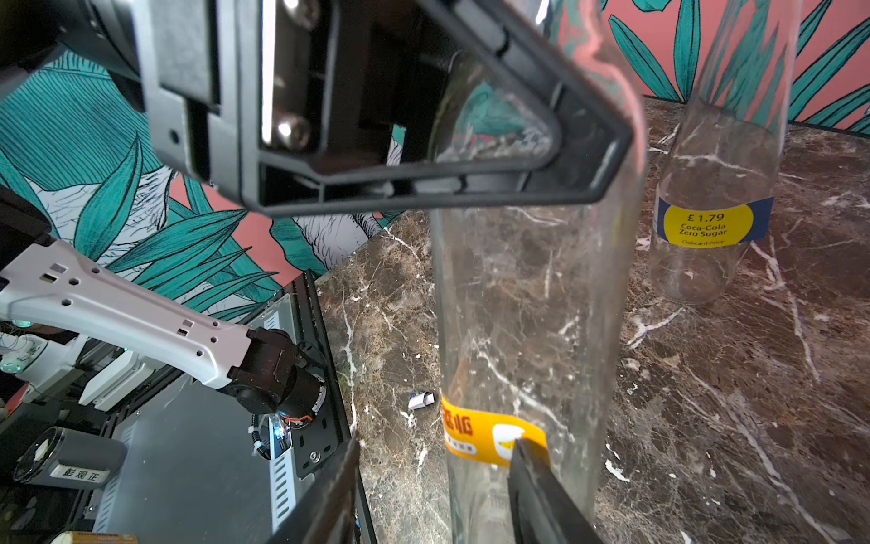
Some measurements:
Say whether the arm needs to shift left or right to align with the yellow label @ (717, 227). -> Easy: right.
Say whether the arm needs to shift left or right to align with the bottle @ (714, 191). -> Easy: right.
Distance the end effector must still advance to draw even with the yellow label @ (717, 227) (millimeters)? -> Close to 178 millimeters.
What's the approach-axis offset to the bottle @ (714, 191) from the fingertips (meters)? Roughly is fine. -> 0.17 meters more.
